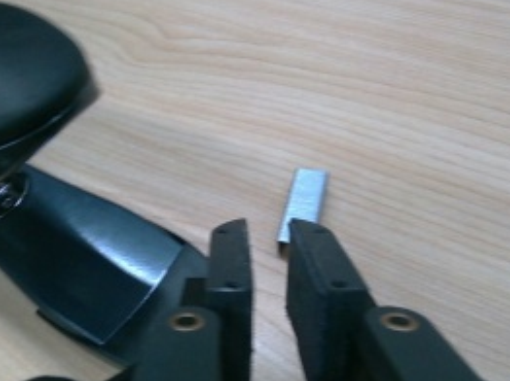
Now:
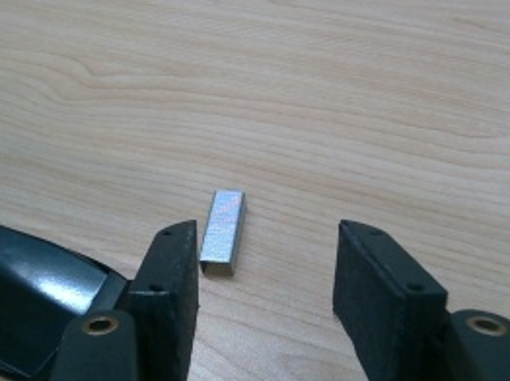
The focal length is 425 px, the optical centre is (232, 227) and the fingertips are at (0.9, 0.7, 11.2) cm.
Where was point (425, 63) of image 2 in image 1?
out of view
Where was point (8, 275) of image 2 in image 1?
[80, 237]
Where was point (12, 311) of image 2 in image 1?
[83, 274]
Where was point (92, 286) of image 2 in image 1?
[165, 256]
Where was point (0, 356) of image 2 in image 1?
[70, 317]
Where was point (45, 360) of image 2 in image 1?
[116, 329]
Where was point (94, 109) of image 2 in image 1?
[166, 73]
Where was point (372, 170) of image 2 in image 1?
[468, 160]
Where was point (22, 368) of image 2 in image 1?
[92, 332]
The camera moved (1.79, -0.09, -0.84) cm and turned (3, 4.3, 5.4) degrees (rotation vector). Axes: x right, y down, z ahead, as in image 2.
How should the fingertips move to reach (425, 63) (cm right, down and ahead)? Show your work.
Match in image 1: out of view, so can't triangulate
Depth ≈ 22.4 cm
Right of the camera = (x - centre x) * depth / focal length = (425 - 232) * 22.4 / 425 = 10.2 cm
Down from the camera = (y - centre y) * depth / focal length = (63 - 227) * 22.4 / 425 = -8.6 cm
Offset = (right, down, depth) - fingertips = (10.2, -8.6, 22.4) - (0.9, 0.7, 11.2) = (9.3, -9.3, 11.2) cm
Between the fingers? no
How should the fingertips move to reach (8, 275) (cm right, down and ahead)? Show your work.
Match in image 1: (80, 237)
Lens distortion: small
Corrected for the turn = (80, 237) rotated by (-3, -4.3, -5.4) degrees = (45, 276)
Disparity in x = 45 - 8 = 37 px
Pixels from centre = 45 - 232 = -187 px
Depth = (focal length * move right - pixels from centre * move ahead) / disparity = (425 * 1.79 - (-187) * (-0.84)) / 37 = (760.75 - 157.08) / 37 = 603.67 / 37 = 16.3 cm
Right of the camera = (x - centre x) * depth / focal length = (8 - 232) * 16.3 / 425 = -8.6 cm
Down from the camera = (y - centre y) * depth / focal length = (275 - 227) * 16.3 / 425 = 1.8 cm
Offset = (right, down, depth) - fingertips = (-8.6, 1.8, 16.3) - (0.9, 0.7, 11.2) = (-9.5, 1.1, 5.1) cm
Between the fingers? no
